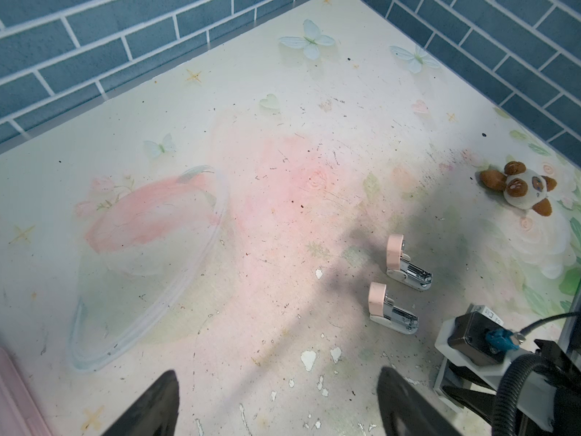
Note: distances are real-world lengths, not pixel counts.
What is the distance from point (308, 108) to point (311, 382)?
0.40m

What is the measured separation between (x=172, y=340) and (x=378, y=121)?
465mm

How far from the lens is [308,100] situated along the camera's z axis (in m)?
0.46

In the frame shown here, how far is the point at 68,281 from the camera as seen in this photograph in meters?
0.27

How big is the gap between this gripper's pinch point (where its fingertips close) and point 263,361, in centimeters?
20.9

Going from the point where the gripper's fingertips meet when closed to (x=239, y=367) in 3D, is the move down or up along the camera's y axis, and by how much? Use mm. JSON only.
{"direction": "down", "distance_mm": 101}

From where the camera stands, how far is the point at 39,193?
0.988 feet

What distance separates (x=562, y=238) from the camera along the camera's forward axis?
0.44 m

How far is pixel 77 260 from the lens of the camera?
0.28 meters

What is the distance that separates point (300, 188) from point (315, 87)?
0.693 feet

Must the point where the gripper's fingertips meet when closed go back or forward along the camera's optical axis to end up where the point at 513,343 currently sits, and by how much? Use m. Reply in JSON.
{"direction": "forward", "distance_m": 0.102}

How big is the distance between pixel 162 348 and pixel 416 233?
0.38 m

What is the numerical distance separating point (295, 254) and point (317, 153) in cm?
17.0

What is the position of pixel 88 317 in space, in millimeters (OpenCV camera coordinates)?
(-228, 105, 256)

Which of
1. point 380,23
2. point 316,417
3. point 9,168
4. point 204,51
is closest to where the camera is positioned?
point 316,417

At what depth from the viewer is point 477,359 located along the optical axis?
0.20 m

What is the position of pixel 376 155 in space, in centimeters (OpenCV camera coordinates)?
(14.5, -9.6, 43.6)

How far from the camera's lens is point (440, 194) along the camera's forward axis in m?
0.43

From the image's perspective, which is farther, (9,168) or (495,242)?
(495,242)

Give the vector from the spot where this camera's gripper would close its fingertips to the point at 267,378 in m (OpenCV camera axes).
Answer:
(-0.021, 0.113, 0.177)

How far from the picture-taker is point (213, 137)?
387 mm

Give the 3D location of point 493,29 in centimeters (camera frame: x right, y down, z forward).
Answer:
(41.2, -35.6, 55.8)

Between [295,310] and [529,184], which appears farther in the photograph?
[529,184]

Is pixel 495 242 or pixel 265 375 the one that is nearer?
pixel 265 375

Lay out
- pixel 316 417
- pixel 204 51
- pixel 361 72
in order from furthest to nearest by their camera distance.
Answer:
pixel 361 72
pixel 204 51
pixel 316 417

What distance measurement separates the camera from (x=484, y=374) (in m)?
0.20

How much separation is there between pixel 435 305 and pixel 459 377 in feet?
0.27
